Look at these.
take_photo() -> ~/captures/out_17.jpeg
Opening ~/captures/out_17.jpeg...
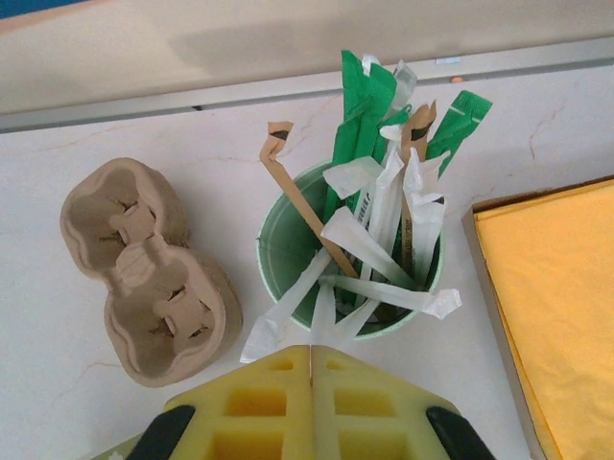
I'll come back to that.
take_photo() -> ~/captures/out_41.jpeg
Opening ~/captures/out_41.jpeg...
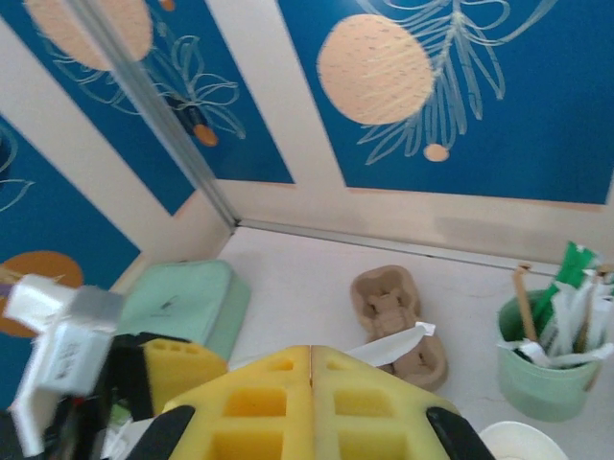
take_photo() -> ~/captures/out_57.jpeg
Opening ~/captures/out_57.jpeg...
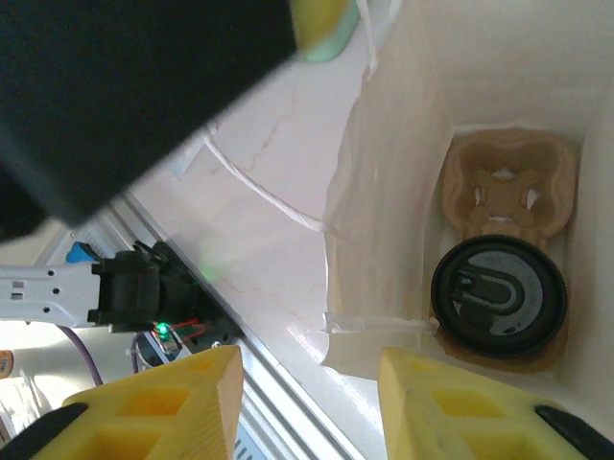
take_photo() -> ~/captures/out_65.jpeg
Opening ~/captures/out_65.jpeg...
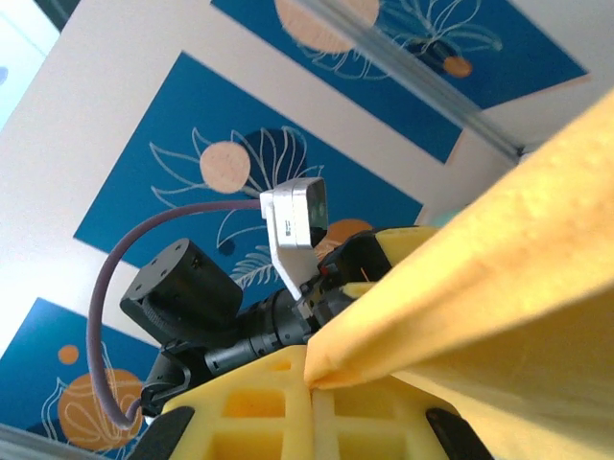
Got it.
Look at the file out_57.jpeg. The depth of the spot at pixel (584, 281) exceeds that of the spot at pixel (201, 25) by 23.3 centimetres.
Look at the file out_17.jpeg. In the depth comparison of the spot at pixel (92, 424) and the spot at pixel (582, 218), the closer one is the spot at pixel (582, 218).
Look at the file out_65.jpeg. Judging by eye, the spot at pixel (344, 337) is 7.3 centimetres from the camera.
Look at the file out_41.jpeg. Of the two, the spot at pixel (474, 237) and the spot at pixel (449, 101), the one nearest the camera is the spot at pixel (449, 101).
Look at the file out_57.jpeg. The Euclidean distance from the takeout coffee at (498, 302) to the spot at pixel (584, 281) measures 6.8 centimetres.
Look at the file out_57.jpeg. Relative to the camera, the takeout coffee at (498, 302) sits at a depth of 26.0 centimetres.
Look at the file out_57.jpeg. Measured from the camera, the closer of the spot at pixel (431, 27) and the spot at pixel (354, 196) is the spot at pixel (354, 196).
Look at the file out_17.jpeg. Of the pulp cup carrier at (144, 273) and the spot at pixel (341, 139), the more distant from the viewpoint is the pulp cup carrier at (144, 273).
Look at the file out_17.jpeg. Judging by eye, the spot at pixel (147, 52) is 40.3 centimetres from the camera.
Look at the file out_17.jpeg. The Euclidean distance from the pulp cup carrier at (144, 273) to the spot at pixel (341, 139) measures 23.0 centimetres.
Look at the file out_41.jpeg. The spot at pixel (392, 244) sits 79.4 centimetres from the camera.
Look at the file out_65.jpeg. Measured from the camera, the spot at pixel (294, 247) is 23.7 centimetres away.
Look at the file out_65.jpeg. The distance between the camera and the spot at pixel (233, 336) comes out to 27.7 centimetres.
